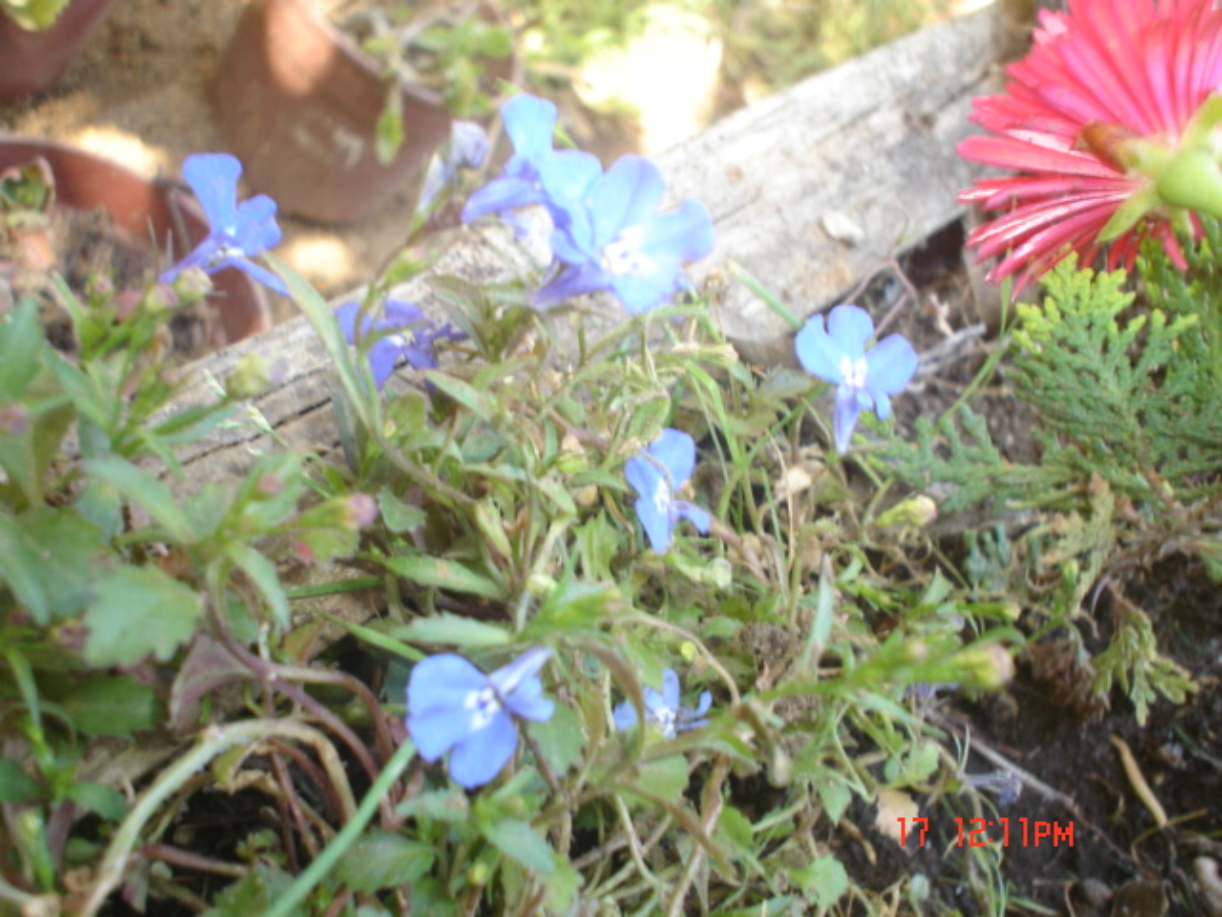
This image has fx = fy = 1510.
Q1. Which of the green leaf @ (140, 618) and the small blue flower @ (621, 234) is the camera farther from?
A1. the small blue flower

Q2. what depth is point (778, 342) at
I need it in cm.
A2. 23.7 centimeters

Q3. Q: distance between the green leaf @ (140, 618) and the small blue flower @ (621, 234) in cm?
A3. 6.5 centimeters

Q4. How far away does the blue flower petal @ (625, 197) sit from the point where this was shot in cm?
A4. 16.5 centimeters

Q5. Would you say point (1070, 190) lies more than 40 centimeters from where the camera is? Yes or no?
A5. no

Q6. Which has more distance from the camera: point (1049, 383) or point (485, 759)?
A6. point (1049, 383)

